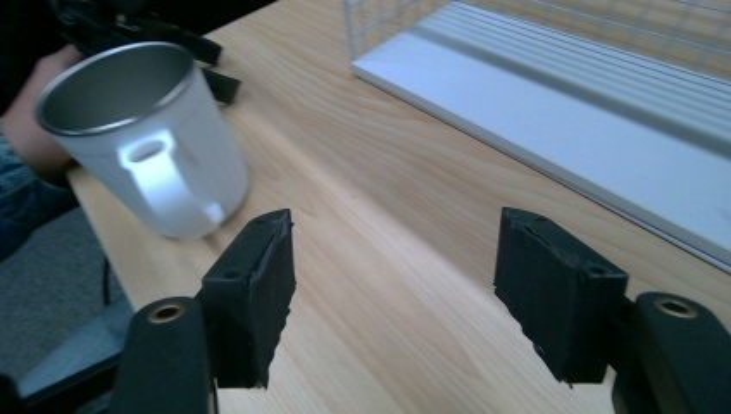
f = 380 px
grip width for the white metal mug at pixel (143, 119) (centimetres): 8.0
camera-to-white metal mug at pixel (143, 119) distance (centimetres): 18.7
